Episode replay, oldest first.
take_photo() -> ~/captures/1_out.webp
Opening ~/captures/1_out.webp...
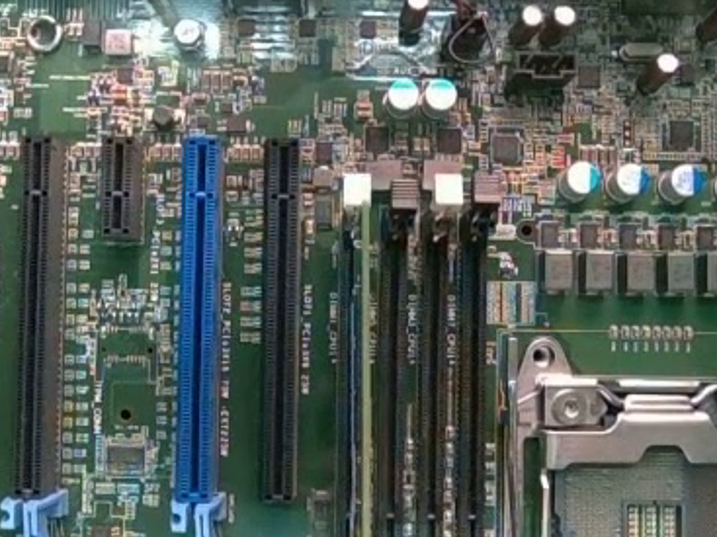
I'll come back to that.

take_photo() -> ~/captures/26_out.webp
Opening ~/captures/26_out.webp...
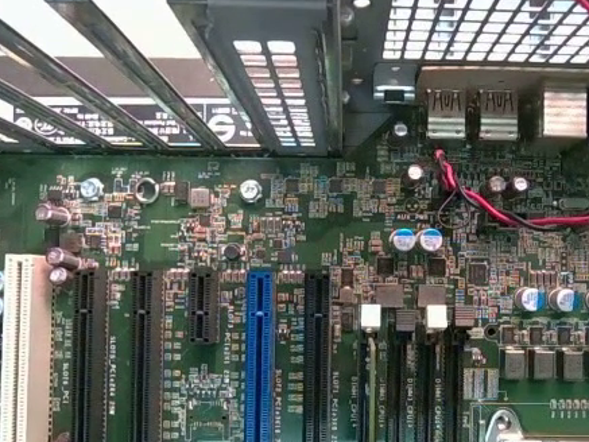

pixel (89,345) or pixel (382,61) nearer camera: Pixel (382,61).
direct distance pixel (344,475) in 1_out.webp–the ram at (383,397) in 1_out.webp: 0.022 metres.
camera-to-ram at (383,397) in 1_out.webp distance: 0.195 metres.
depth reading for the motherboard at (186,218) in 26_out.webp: 0.200 metres.
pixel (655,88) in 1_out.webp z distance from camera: 0.204 metres.
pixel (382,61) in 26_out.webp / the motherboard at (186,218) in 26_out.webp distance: 0.090 metres.
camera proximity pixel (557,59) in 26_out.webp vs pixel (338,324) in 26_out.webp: Pixel (557,59) in 26_out.webp.
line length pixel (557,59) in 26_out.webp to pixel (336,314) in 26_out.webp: 0.109 metres.
